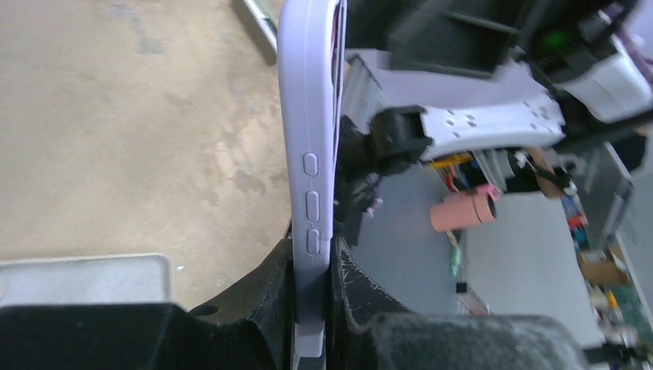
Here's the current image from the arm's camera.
Q1. Estimate the camera's range to the lilac silicone phone case at (312, 155). Reply in plain English.
A1. About 3.3 inches from the camera.

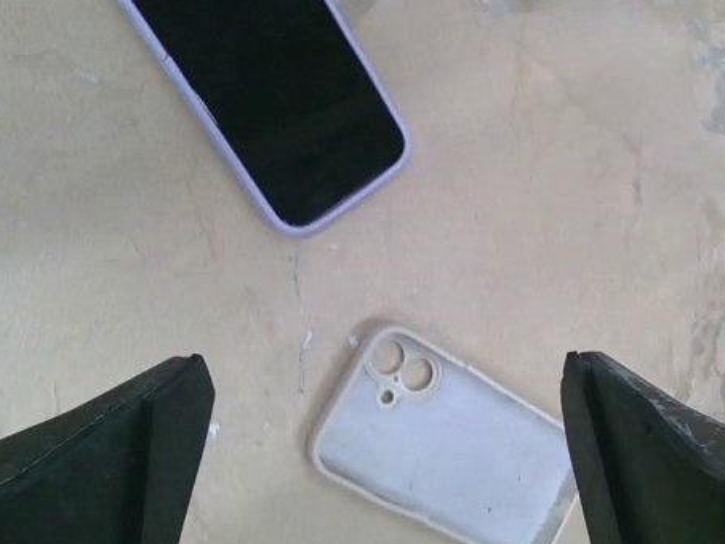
Q2. Estimate the camera's range to the spot at pixel (53, 53). Reply in plain English.
A2. About 10.6 inches from the camera.

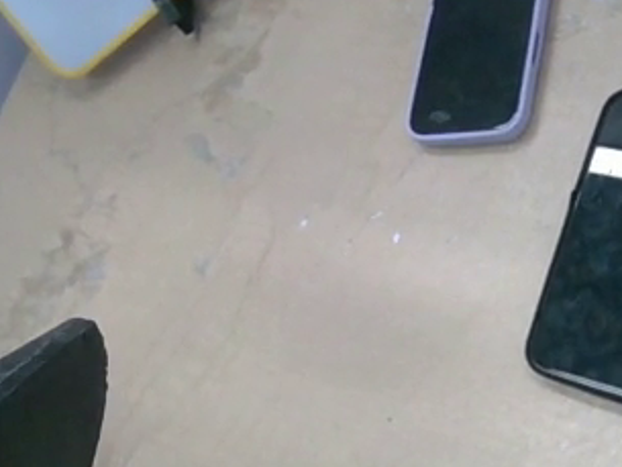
Q3. Estimate the camera's range to the lavender case at (486, 21). Reply in plain English.
A3. About 19.8 inches from the camera.

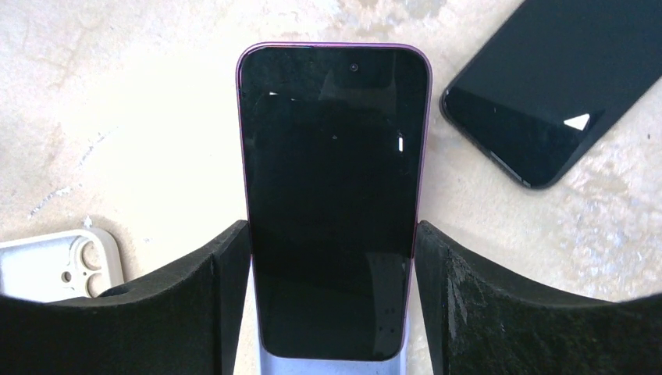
Q4. Estimate the camera's range to the purple-edged phone at (336, 173). Reply in plain English.
A4. About 5.1 inches from the camera.

